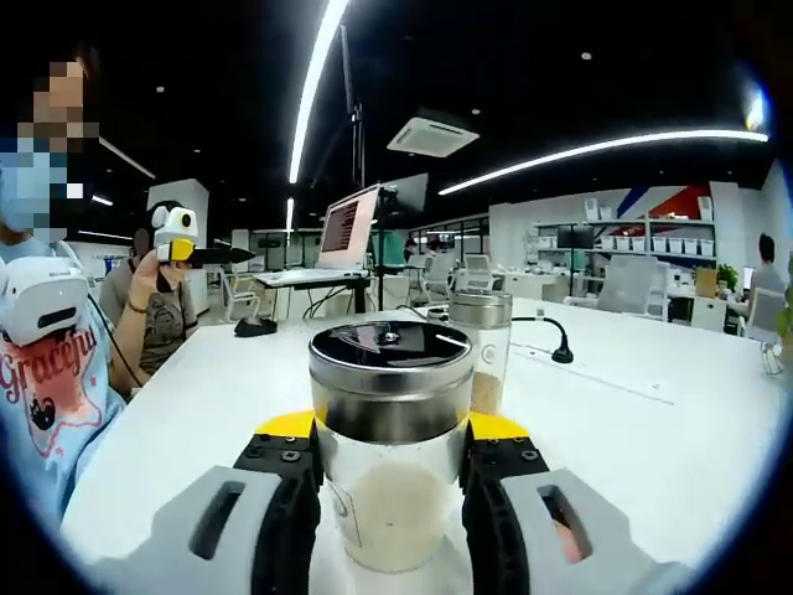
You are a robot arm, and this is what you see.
Query: To widen the gap between the laptop at x=348, y=217 and the brushed metal lid at x=483, y=309 by moving only the laptop at x=348, y=217, should it be shoved left or right in the image? Return JSON.
Result: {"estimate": "left"}
Query: After a horizontal mirror of the image, is the laptop at x=348, y=217 found to the right or left of the brushed metal lid at x=483, y=309? Return JSON.
Result: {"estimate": "right"}
Query: With equal real widths, which would appear narrower in the image: the brushed metal lid at x=483, y=309 or the laptop at x=348, y=217? Return JSON.
Result: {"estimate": "the laptop"}
Query: With a gradient filter shading the upper part of the frame, which of the brushed metal lid at x=483, y=309 or the laptop at x=348, y=217 receives heavier shading? Return JSON.
Result: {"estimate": "the laptop"}
Query: Moving straight from the camera at a steady speed, which of the brushed metal lid at x=483, y=309 or the laptop at x=348, y=217 would be reached later? Return JSON.
Result: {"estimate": "the laptop"}
